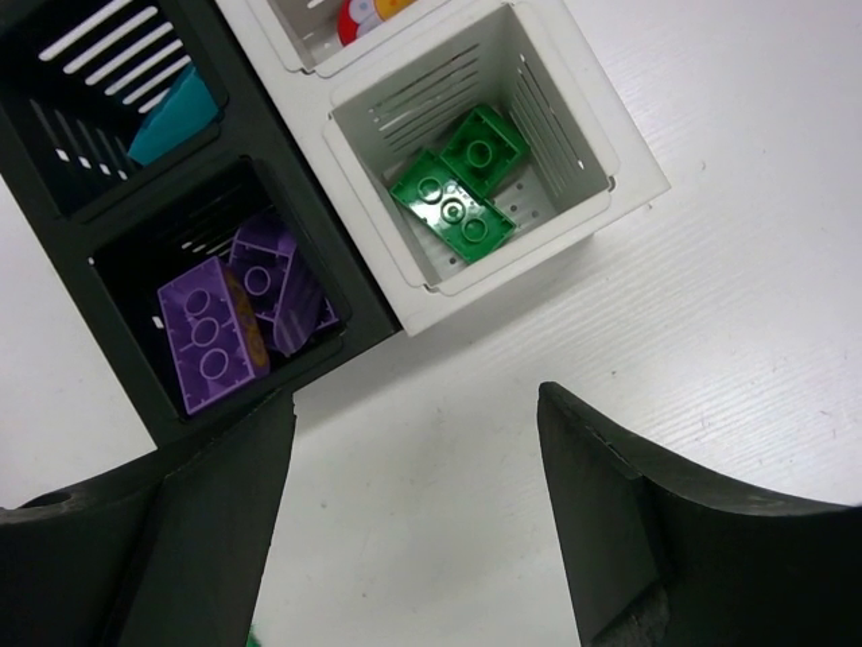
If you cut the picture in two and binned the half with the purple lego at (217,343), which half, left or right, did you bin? left
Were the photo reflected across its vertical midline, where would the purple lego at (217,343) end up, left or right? right
